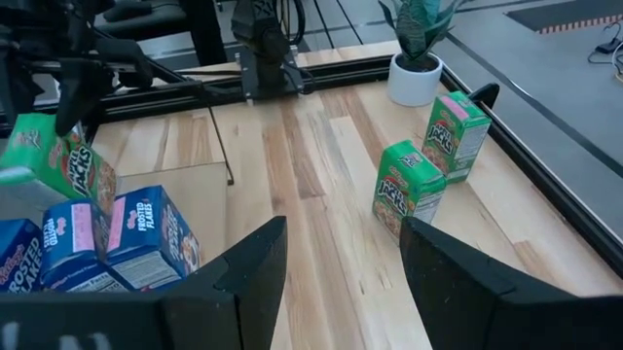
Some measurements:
### Report x, y, z in cm for the potted plant, relative to the camera, with axes x right, y down, z forward.
(18.6, -26.7, 54.4)

